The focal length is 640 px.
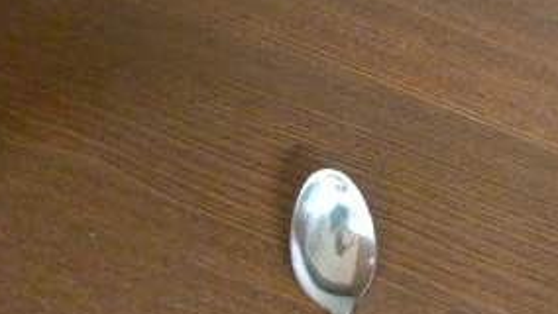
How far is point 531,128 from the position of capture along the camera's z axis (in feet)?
1.122

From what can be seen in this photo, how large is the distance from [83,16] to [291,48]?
0.122 metres

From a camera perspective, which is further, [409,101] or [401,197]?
[409,101]

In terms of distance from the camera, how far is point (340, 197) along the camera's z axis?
0.298 m

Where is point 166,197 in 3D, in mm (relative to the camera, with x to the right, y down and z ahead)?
(-56, 20, 326)

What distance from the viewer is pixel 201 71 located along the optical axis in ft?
1.187

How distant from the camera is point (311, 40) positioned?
0.372 metres

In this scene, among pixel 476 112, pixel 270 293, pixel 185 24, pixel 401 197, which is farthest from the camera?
pixel 185 24

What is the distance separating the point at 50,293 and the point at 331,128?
161mm

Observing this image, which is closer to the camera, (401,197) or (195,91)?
(401,197)

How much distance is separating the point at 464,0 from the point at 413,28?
0.132 ft

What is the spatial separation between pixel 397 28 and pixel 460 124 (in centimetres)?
7.2

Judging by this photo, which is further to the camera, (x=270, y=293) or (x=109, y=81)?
(x=109, y=81)

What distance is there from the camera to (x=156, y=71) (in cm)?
36.2

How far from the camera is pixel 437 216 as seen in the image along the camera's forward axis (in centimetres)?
31.9

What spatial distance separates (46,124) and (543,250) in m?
0.265

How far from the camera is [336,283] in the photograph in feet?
0.965

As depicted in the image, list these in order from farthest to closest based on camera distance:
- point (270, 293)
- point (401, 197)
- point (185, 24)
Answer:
point (185, 24) > point (401, 197) > point (270, 293)

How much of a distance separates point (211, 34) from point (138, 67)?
0.046 meters

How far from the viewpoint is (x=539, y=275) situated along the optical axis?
0.994 ft

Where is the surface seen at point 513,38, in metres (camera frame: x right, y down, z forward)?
(0.139, -0.070, 0.371)

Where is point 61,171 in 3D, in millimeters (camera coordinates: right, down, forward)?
(-110, 8, 333)

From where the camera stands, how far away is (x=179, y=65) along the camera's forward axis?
1.195 ft
